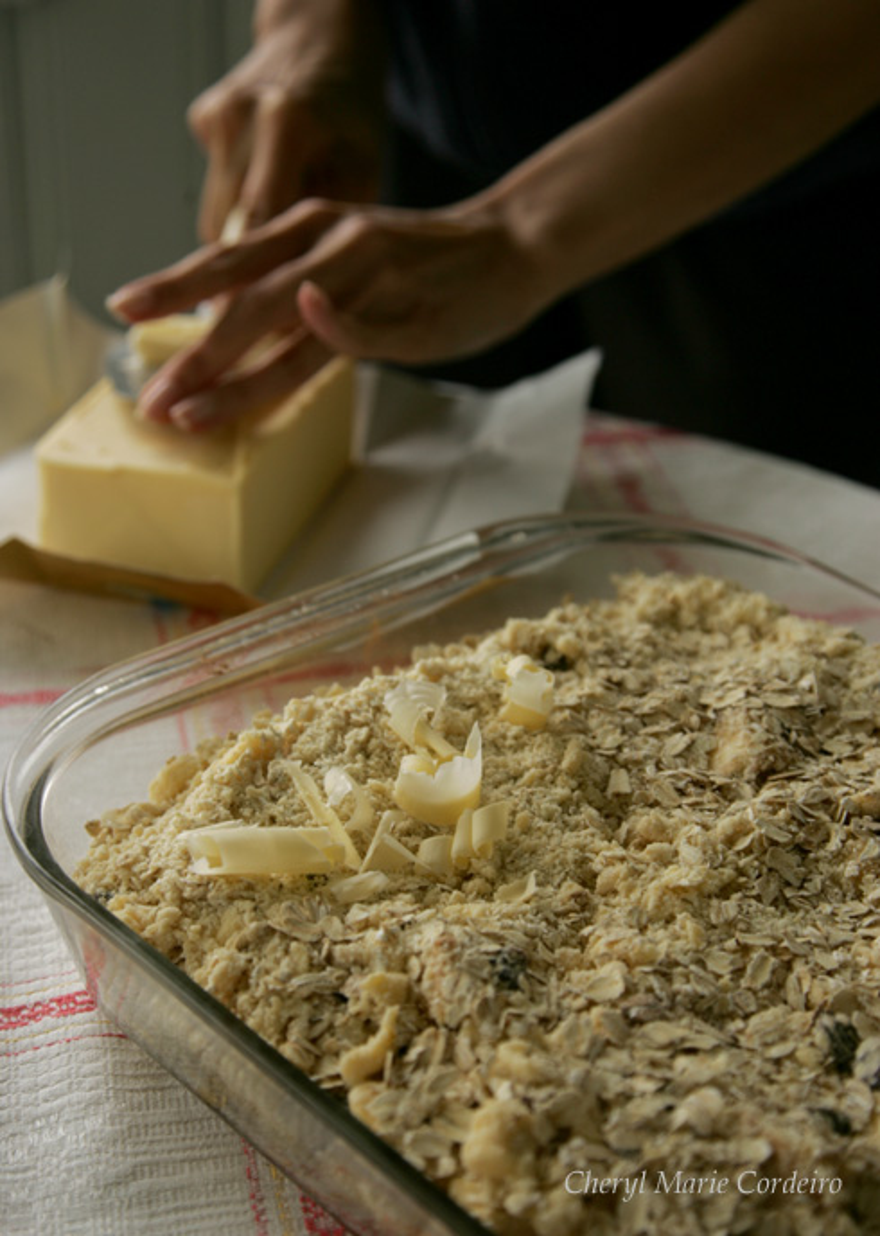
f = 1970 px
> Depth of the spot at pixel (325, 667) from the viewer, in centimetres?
61
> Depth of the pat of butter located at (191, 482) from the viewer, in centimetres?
71
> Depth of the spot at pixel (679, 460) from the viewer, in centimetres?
82
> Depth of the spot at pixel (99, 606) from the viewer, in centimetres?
71
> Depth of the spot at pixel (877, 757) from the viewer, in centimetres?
56
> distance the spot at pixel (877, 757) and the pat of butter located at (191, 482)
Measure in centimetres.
27
